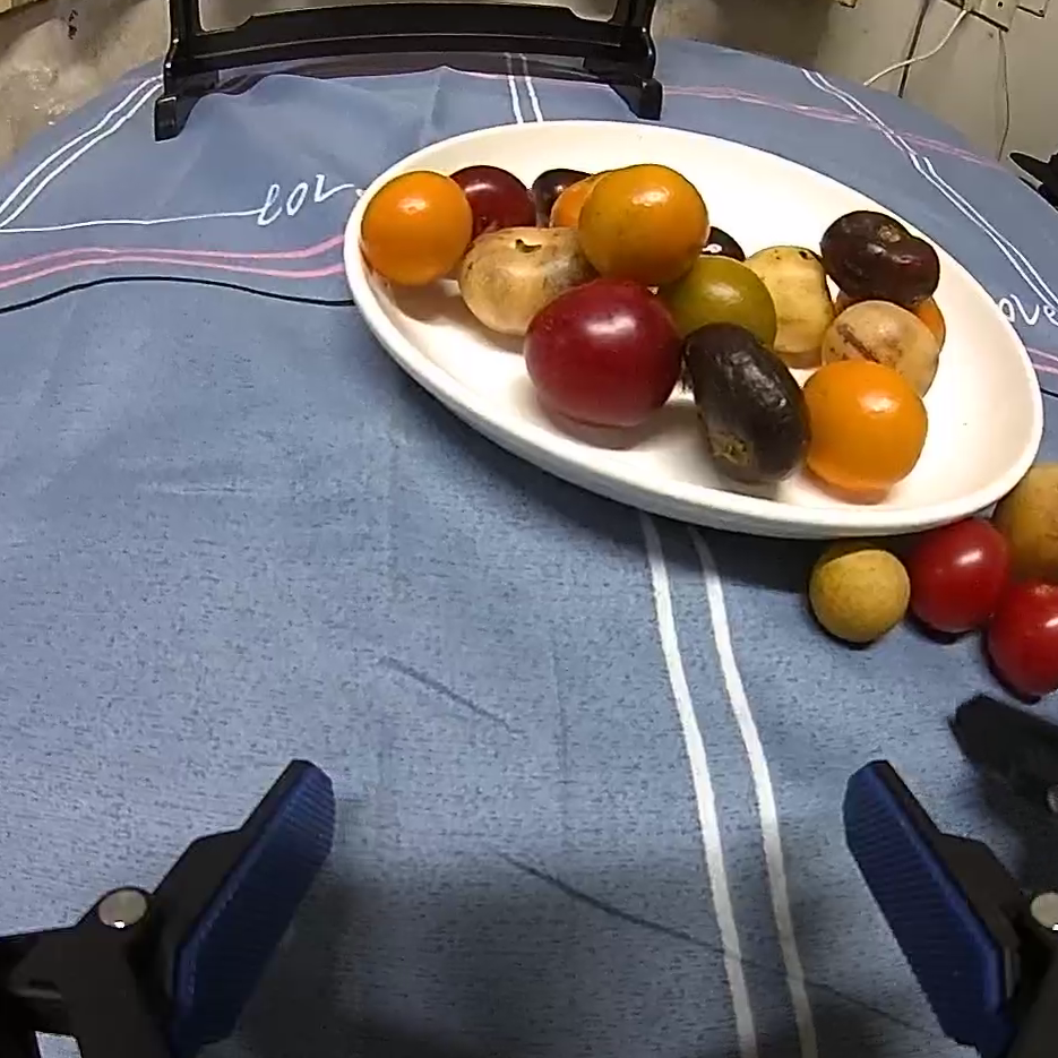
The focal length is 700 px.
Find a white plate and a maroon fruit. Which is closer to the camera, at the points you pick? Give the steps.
White plate: pixel (985, 410), depth ~ 22.0 cm
Maroon fruit: pixel (601, 354), depth ~ 16.8 cm
Depths: 16.8 < 22.0
Closer: maroon fruit
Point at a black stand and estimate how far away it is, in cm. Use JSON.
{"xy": [614, 48], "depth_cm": 42.4}
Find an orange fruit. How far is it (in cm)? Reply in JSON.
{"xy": [419, 221], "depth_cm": 18.0}
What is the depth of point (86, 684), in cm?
13.0
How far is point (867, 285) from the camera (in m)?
0.197
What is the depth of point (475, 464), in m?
0.182
